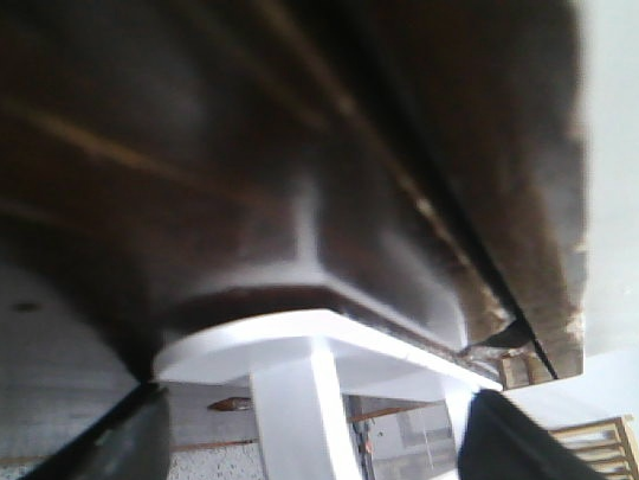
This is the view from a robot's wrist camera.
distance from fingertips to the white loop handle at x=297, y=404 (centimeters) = 2
